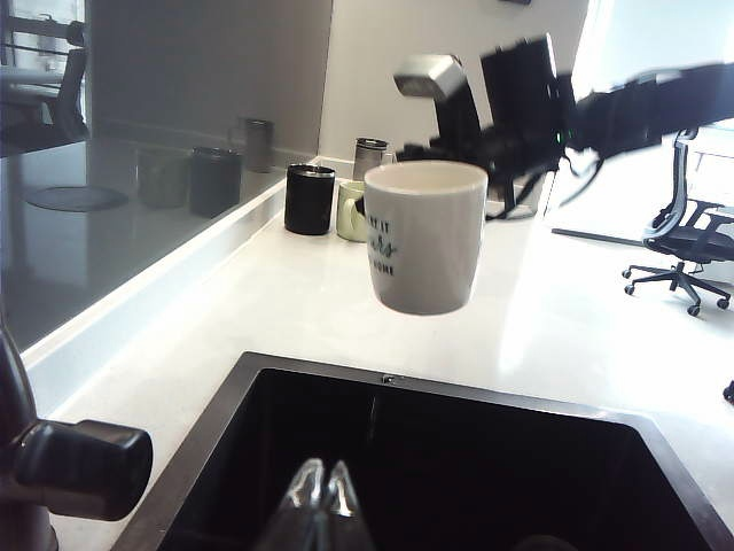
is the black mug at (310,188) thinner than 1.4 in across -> No
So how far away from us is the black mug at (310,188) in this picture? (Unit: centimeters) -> 88.4 cm
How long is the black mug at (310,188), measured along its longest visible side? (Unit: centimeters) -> 12.0 cm
